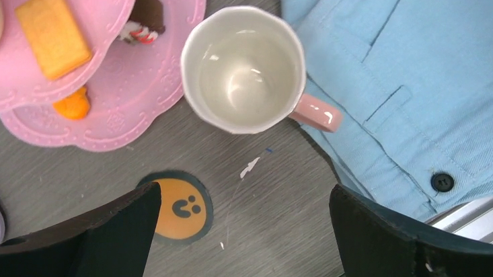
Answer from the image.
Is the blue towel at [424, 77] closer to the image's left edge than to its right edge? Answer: No
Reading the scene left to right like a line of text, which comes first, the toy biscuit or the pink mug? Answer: The toy biscuit
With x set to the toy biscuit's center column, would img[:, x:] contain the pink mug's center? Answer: Yes
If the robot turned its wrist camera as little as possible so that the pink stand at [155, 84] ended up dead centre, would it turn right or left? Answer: Left
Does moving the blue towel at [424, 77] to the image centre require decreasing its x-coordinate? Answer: Yes
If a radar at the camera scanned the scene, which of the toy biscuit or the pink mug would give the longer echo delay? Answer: The pink mug
